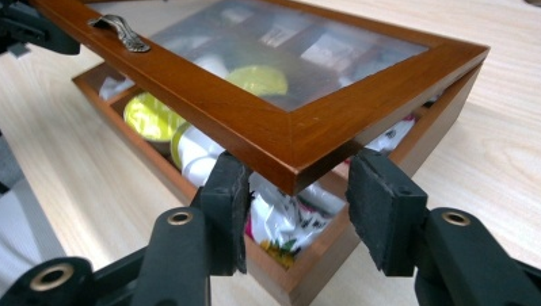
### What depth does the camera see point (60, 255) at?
10.6 in

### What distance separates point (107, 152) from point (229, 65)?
6.7 in

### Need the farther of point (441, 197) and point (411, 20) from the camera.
Point (411, 20)

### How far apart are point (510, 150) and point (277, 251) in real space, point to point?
7.3 in

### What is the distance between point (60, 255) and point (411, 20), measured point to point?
17.2 in

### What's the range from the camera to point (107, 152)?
10.3 in

